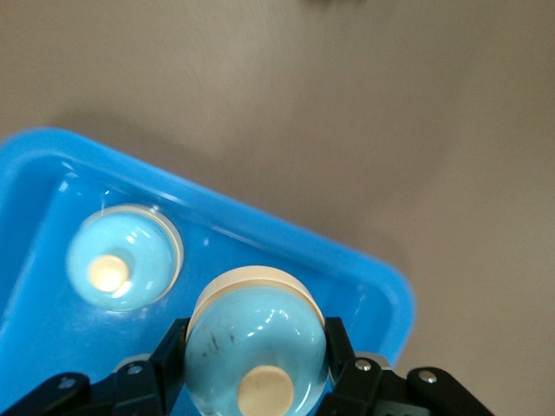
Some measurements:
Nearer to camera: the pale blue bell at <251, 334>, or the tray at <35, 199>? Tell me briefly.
Closer: the pale blue bell
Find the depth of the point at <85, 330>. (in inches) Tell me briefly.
About 8.5 inches from the camera.
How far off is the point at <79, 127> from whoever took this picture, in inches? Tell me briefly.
Looks like 8.0 inches.
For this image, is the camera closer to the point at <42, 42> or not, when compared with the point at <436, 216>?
Yes.
